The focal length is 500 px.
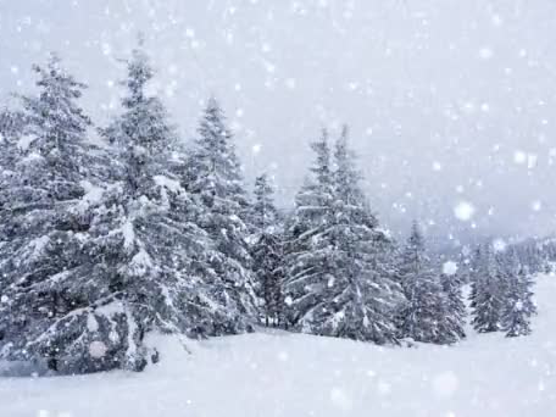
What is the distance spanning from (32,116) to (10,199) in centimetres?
283

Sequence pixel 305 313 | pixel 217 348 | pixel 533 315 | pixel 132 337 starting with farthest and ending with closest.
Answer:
1. pixel 533 315
2. pixel 305 313
3. pixel 217 348
4. pixel 132 337

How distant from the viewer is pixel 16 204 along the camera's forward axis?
55.1ft

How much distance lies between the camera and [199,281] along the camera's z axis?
18.4 m

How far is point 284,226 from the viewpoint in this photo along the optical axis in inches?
1090

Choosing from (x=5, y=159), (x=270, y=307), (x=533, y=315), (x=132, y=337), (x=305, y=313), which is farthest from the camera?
(x=533, y=315)

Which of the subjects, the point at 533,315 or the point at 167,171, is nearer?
the point at 167,171

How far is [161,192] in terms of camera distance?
601 inches

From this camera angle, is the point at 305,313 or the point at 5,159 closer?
the point at 5,159

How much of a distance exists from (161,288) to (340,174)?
1276 centimetres

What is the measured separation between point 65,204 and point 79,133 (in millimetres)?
3118

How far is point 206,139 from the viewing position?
24.5 metres

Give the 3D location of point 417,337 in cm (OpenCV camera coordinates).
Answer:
(1118, 1030, 3954)

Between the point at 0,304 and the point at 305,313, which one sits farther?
the point at 305,313

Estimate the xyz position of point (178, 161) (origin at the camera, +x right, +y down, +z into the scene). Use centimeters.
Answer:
(-322, -152, 1645)

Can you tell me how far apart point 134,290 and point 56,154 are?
5.72 meters

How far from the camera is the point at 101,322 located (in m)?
14.4

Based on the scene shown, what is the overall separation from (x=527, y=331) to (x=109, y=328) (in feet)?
150

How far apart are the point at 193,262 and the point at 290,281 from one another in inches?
225

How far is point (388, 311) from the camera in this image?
79.2ft

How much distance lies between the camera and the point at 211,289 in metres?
21.8

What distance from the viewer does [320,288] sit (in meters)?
23.6

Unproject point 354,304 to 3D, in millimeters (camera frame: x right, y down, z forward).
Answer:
(3552, 4456, 23144)
